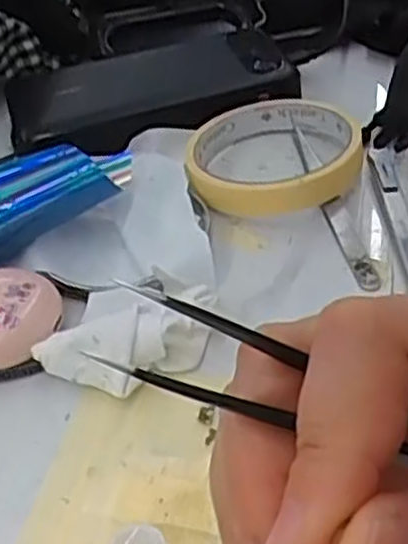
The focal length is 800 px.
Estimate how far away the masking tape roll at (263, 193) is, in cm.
40.1
